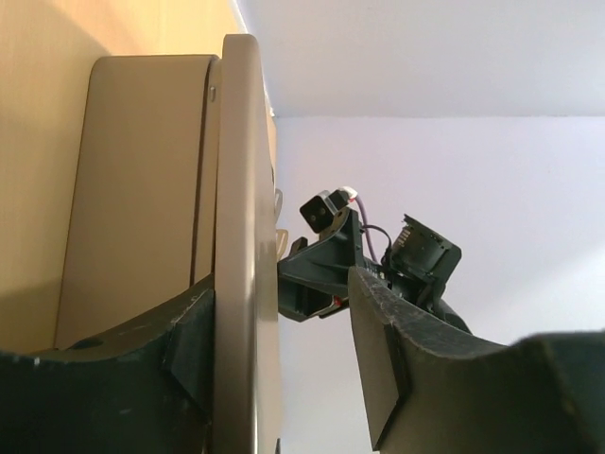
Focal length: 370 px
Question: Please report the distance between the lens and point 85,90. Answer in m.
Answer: about 0.156 meters

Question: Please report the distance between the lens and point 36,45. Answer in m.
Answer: about 0.129 meters

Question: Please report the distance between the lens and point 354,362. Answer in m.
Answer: about 0.828 meters

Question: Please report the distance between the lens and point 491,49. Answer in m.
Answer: about 0.553 meters

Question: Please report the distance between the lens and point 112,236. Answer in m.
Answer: about 0.151 meters

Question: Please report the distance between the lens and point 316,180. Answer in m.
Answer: about 0.842 meters

